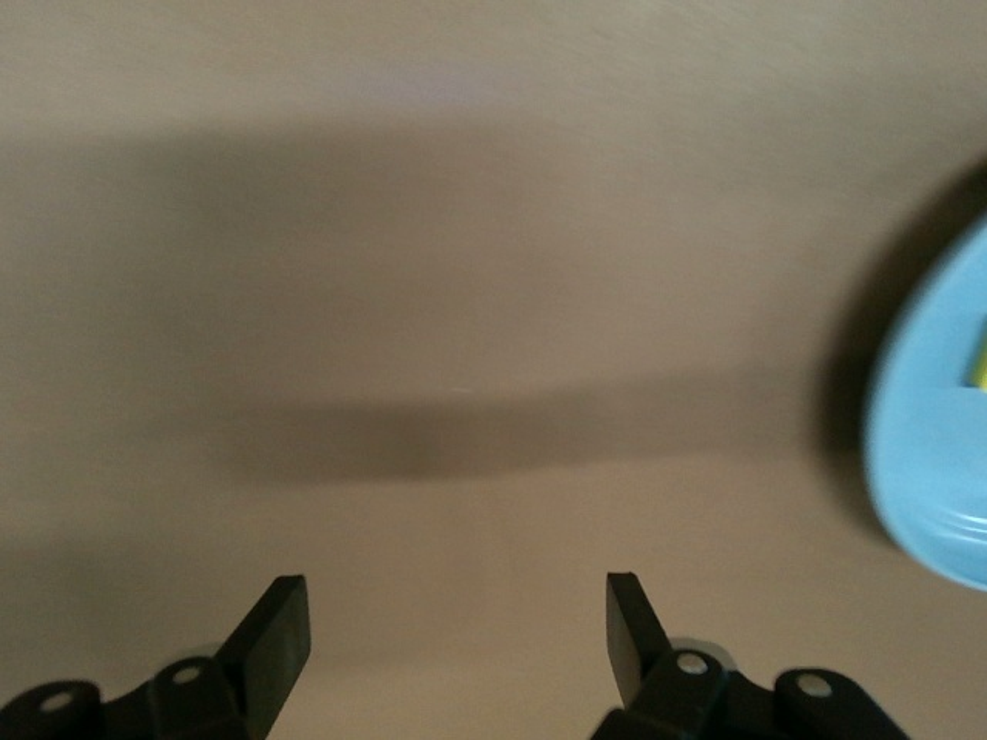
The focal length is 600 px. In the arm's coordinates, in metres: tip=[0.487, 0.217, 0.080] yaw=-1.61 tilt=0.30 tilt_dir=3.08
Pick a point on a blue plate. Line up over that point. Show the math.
Blue plate: at (927, 415)
Going straight down, the gripper lands at: (468, 437)
Offset right in the picture ≈ 0.182 m
Offset up in the picture ≈ 0.008 m
Picture right, in the arm's axes = (cos(yaw), sin(yaw)) = (cos(-1.61), sin(-1.61)) = (-0.039, -0.999)
Picture up, in the arm's axes = (-sin(yaw), cos(yaw)) = (0.999, -0.039)
Move = offset right × picture right + offset up × picture up = 0.182 × (-0.039, -0.999) + 0.008 × (0.999, -0.039) = (0.001, -0.182) m
New position = tip + move = (0.487, 0.217) + (0.001, -0.182) = (0.488, 0.035) m
Distance to move = √(0.001² + (-0.182)²) = 0.182 m
Lined up already (within 0.02 m)? 0.182 ≥ 0.02, so no
